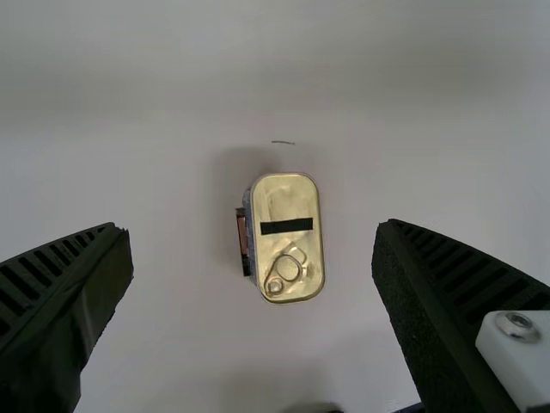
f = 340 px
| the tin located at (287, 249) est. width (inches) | 2.9 |
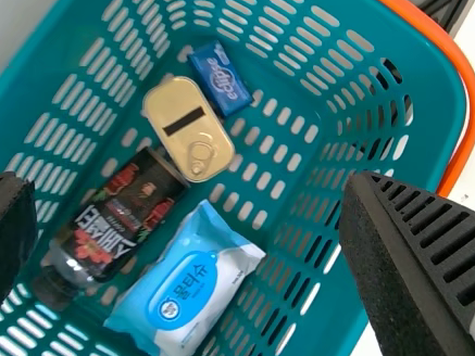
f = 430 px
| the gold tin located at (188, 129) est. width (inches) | 2.3 |
